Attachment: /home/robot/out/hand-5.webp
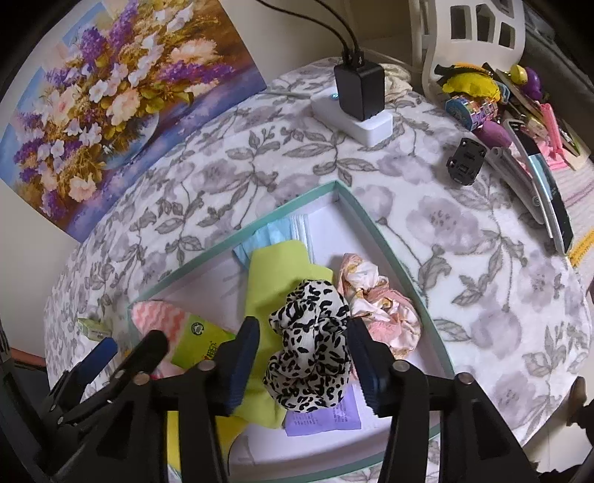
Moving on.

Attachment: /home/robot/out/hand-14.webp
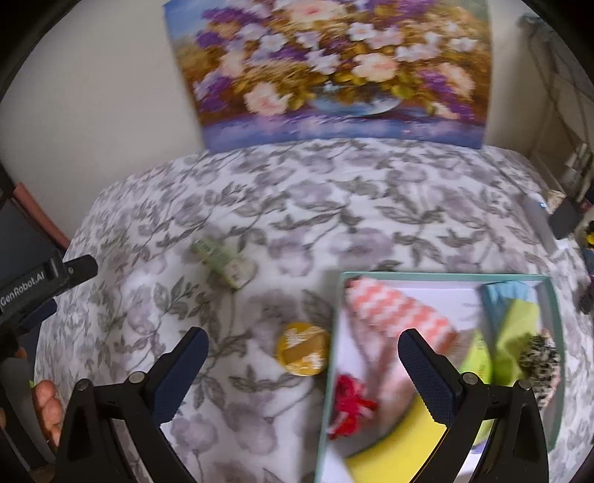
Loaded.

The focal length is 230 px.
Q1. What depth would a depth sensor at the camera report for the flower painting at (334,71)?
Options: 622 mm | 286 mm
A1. 286 mm

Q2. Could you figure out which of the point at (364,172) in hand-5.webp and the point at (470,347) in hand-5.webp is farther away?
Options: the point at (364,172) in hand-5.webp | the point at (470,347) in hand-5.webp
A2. the point at (364,172) in hand-5.webp

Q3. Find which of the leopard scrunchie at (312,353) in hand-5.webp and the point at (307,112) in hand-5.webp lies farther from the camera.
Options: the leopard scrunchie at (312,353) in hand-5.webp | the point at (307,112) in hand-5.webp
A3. the point at (307,112) in hand-5.webp

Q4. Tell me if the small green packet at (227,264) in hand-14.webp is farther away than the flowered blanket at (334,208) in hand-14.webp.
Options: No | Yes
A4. No

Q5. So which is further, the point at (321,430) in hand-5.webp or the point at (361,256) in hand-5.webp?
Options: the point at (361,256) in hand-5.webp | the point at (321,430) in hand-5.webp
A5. the point at (361,256) in hand-5.webp

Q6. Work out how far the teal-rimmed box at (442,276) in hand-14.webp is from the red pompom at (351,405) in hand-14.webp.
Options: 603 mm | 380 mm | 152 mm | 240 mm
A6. 152 mm

